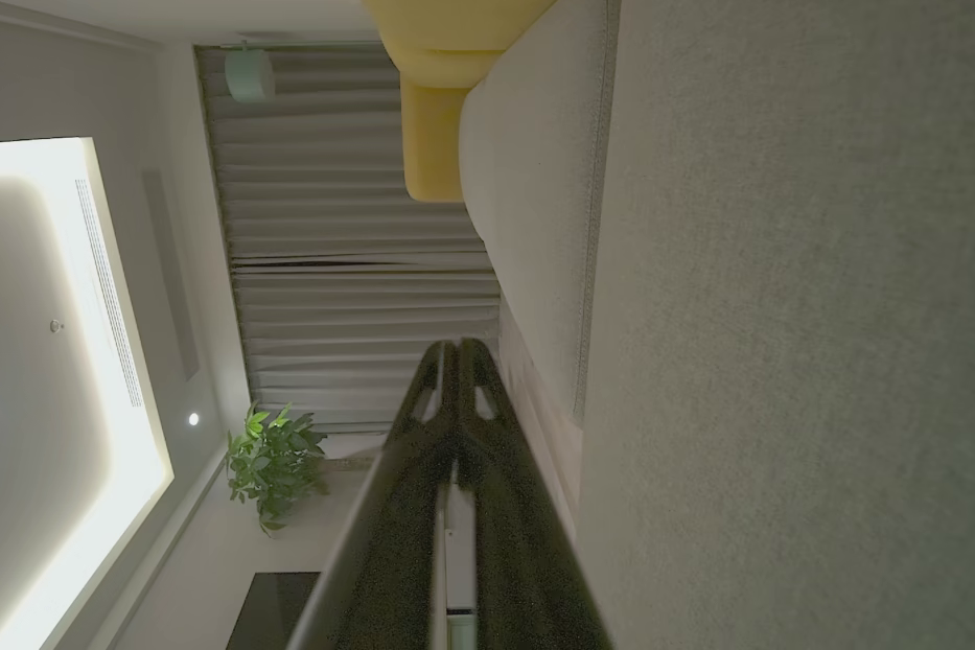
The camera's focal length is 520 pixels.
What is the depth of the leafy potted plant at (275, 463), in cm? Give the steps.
Real size ~ 76.4 cm
Opposite edges: (275, 413), (275, 531)
Apparent size = 531 - 413 = 118 px
Depth = focal length * real size / apparent size = 520 * 76.4 / 118 = 336.7 cm
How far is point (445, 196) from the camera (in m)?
2.842
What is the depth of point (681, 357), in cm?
25.2
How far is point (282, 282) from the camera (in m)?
3.844
